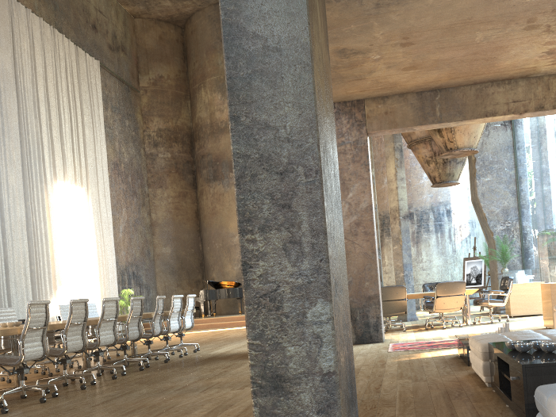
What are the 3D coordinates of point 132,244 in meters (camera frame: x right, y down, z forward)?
(-4.98, 1.25, 24.00)

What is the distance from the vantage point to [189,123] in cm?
2782

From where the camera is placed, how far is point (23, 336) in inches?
266

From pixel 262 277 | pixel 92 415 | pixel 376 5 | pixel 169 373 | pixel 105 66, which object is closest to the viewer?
pixel 262 277

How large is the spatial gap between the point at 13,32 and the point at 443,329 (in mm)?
12476

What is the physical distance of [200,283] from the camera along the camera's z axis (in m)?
26.9

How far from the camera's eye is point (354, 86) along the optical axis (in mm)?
10623

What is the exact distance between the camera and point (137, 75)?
2664cm

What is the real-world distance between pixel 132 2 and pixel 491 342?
22871 mm

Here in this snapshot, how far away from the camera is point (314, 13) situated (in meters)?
3.88

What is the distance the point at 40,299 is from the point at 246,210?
14785 millimetres

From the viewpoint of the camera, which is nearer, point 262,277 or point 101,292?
point 262,277

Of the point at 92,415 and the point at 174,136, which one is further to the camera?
the point at 174,136

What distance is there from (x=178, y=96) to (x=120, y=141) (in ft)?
13.8

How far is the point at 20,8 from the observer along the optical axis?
18199 mm

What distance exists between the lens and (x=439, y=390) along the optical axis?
5.48 meters

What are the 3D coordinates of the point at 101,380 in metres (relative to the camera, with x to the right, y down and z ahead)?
(-2.18, 2.12, 8.41)

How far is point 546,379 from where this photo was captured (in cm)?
381

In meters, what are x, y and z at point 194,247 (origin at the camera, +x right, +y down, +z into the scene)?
(-3.21, 1.52, 26.92)

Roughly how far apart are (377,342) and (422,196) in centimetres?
1406

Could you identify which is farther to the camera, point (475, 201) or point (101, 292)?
point (101, 292)

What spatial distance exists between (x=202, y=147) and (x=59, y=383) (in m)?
18.6

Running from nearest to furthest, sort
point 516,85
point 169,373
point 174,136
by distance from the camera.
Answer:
1. point 169,373
2. point 516,85
3. point 174,136
